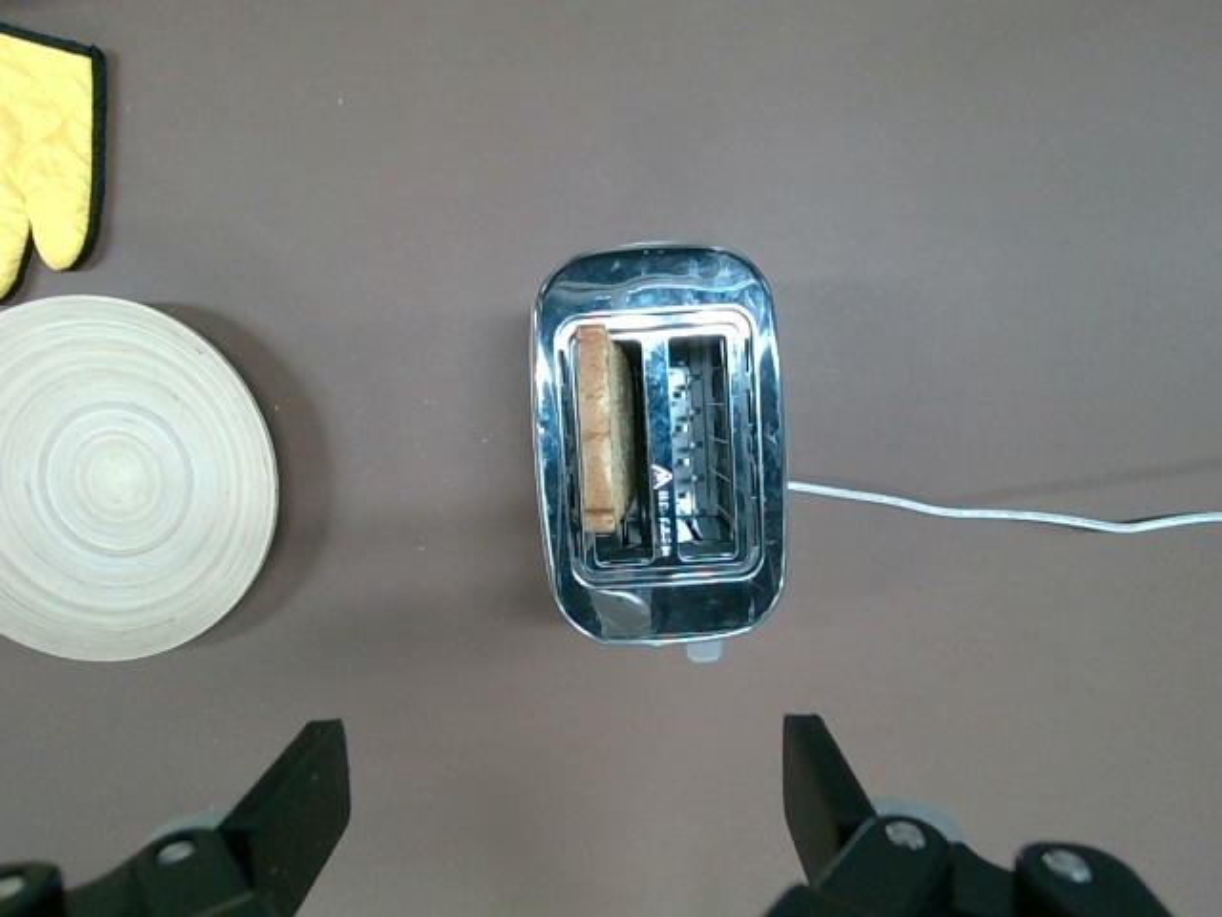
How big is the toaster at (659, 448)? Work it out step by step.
Physical size ≈ 24.7 cm
Opposite edges: (650, 243), (668, 642)
Size in the image = √((668 - 650)² + (642 - 243)²) = 399 px
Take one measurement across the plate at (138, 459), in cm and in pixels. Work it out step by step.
Physical size ≈ 29.4 cm
Opposite edges: (138, 304), (138, 656)
Size in the image = 656 - 304 = 352 px
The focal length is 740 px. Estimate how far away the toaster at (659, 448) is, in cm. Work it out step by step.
Depth = focal length × physical size / size in the image = 740 × 24.7 / 399 = 45.8 cm
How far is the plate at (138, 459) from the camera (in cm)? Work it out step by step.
Depth = focal length × physical size / size in the image = 740 × 29.4 / 352 = 61.8 cm
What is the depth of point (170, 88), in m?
0.609
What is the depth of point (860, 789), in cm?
11.9
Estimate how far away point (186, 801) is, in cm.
66.7
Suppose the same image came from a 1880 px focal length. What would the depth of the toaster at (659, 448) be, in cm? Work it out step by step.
Depth = focal length × physical size / size in the image = 1880 × 24.7 / 399 = 116.4 cm
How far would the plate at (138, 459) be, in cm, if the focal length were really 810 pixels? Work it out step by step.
Depth = focal length × physical size / size in the image = 810 × 29.4 / 352 = 67.7 cm
